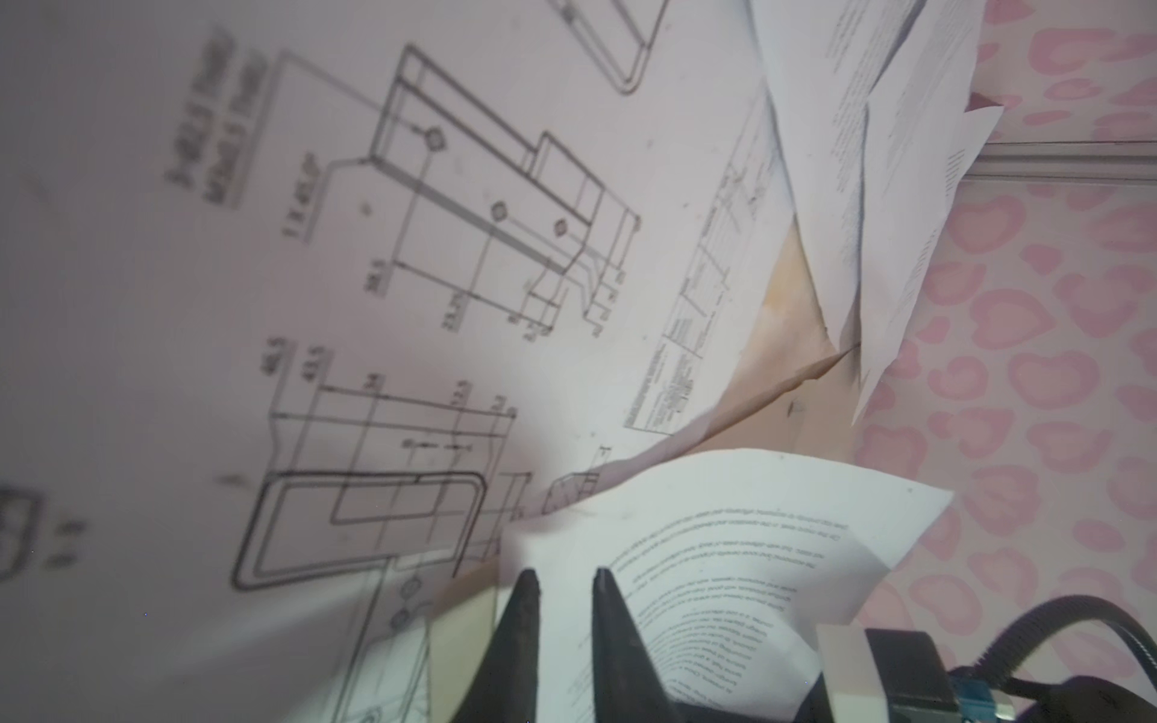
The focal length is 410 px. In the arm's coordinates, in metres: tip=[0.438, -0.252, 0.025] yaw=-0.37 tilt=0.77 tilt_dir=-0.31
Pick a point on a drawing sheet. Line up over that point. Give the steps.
Drawing sheet: at (375, 281)
Spot straight below the gripper: (526, 559)
Offset right in the picture ≈ -0.024 m
Offset up in the picture ≈ 0.070 m
Picture right, in the arm's axes = (cos(yaw), sin(yaw)) = (cos(-0.37), sin(-0.37)) = (0.932, -0.362)
Picture up, in the arm's axes = (-sin(yaw), cos(yaw)) = (0.362, 0.932)
Move = offset right × picture right + offset up × picture up = -0.024 × (0.932, -0.362) + 0.070 × (0.362, 0.932) = (0.003, 0.074) m
Goal = tip + move = (0.438, -0.252) + (0.003, 0.074) = (0.441, -0.178) m
Length of the move = √(0.003² + 0.074²) = 0.074 m
Lined up before moving (within 0.02 m)? 0.074 ≥ 0.02, so no
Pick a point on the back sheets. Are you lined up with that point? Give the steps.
Back sheets: at (878, 158)
Spot straight below the gripper: (526, 559)
Offset right in the picture ≈ 0.237 m
Offset up in the picture ≈ 0.089 m
Picture right, in the arm's axes = (cos(yaw), sin(yaw)) = (cos(-0.37), sin(-0.37)) = (0.932, -0.362)
Picture up, in the arm's axes = (-sin(yaw), cos(yaw)) = (0.362, 0.932)
Move = offset right × picture right + offset up × picture up = 0.237 × (0.932, -0.362) + 0.089 × (0.362, 0.932) = (0.253, -0.003) m
Goal = tip + move = (0.438, -0.252) + (0.253, -0.003) = (0.691, -0.255) m
Length of the move = √(0.253² + (-0.003)²) = 0.253 m
Lined up (within 0.02 m)? 0.253 ≥ 0.02, so no
